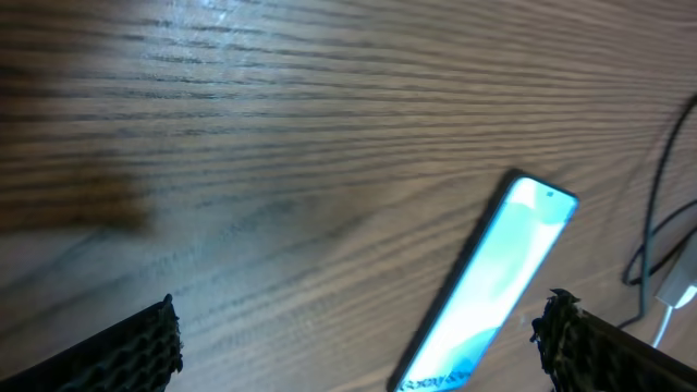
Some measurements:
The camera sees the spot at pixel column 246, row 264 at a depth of 13 cm.
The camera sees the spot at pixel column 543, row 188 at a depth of 19 cm.
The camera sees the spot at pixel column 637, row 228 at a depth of 33 cm.
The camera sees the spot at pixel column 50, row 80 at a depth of 8 cm.
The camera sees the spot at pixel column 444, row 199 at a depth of 17 cm.
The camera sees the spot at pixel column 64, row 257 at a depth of 10 cm.
